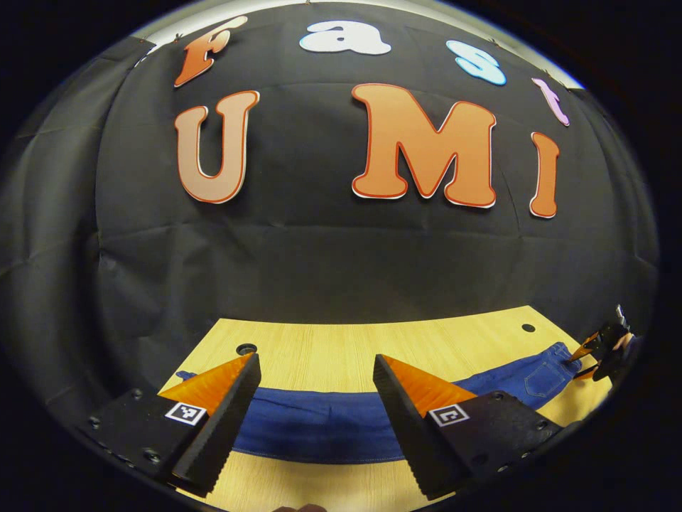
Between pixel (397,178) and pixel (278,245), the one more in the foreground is pixel (397,178).
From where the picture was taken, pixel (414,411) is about 0.075 m away.
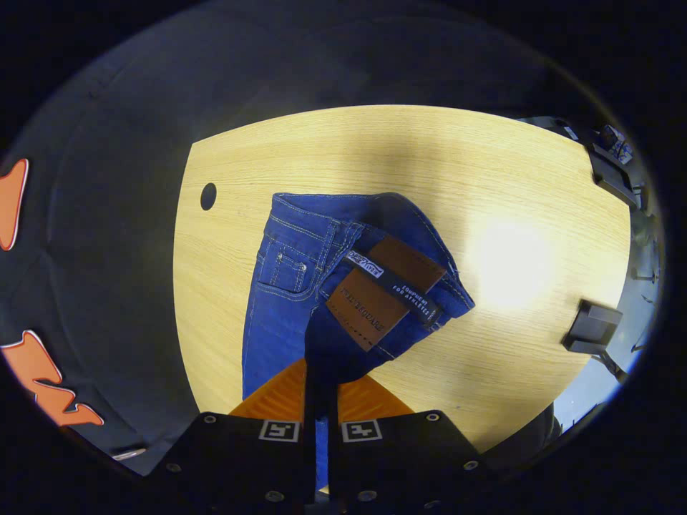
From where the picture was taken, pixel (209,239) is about 0.335 m away.
